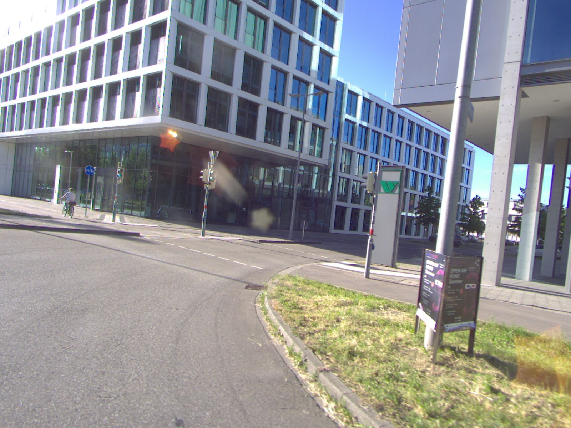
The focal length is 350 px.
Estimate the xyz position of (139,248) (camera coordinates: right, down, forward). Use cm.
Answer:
(-449, 104, 1108)

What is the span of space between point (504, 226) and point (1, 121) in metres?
52.9

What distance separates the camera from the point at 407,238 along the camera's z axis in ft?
175

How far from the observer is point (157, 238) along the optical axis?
14293 mm

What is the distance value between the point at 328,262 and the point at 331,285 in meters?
5.39

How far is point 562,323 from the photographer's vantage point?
7.35 m

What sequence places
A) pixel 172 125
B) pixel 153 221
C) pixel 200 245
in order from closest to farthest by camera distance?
pixel 200 245
pixel 172 125
pixel 153 221

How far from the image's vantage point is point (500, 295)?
1010 cm

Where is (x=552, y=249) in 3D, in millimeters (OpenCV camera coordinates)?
(13399, 1705, 16996)

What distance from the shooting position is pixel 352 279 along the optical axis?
409 inches

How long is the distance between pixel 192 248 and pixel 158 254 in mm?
2313

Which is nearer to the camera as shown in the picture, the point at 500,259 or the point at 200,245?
the point at 500,259

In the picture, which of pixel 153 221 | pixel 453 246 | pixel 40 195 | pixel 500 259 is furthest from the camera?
pixel 40 195

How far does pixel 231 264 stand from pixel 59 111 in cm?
3167

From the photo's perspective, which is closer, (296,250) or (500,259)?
(500,259)

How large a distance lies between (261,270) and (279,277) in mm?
1199

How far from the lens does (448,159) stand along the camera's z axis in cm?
425

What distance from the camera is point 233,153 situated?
32679mm

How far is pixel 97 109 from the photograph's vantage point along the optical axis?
30.1m

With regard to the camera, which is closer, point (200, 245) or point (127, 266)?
point (127, 266)

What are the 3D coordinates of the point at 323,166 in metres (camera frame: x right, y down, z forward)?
(3.73, -4.45, 34.60)

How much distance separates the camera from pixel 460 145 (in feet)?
13.8

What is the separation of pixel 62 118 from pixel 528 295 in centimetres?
3814
